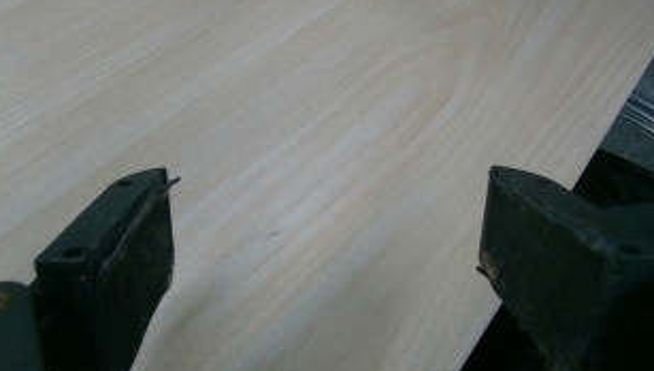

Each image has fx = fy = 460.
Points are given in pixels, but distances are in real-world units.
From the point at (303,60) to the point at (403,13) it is 5.3 centimetres.
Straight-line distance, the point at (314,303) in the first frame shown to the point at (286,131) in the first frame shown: 5.7 centimetres.
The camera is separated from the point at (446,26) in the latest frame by 19.0 centimetres.
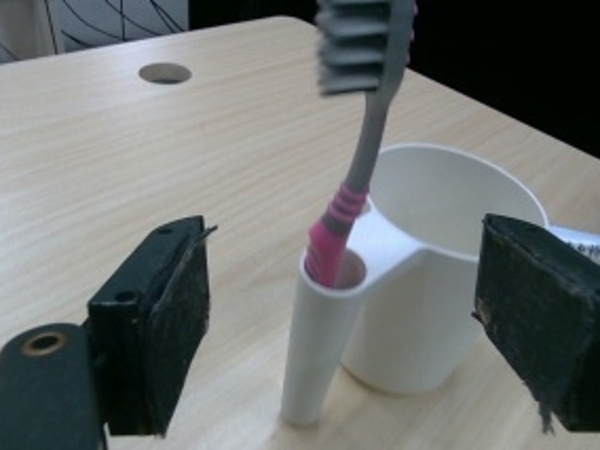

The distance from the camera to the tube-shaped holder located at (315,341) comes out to 15.8 centimetres.
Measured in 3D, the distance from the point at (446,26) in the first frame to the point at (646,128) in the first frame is 107.8 centimetres.
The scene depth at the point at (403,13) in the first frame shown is 19.1 centimetres.
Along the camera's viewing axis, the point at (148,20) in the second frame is 199.1 centimetres out.
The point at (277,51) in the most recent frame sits 52.5 centimetres from the camera.
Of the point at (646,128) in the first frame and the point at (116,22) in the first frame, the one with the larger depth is the point at (646,128) in the first frame.
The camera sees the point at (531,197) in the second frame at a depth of 19.6 centimetres.
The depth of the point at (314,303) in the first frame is 12.3 centimetres.
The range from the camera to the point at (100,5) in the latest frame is 200.4 centimetres.
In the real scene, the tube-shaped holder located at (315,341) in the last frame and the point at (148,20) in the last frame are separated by 216.5 centimetres, point to point.
